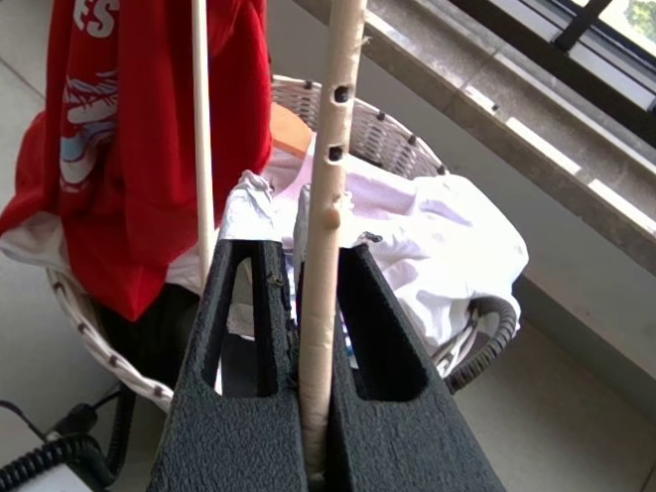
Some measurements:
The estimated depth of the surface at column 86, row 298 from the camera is 53.9 centimetres.
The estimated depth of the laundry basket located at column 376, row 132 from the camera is 65.7 centimetres.
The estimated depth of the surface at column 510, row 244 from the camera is 58.8 centimetres.
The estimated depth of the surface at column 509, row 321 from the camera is 49.8 centimetres.
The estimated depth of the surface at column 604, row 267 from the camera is 83.7 centimetres.
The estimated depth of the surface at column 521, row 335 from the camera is 98.7 centimetres.
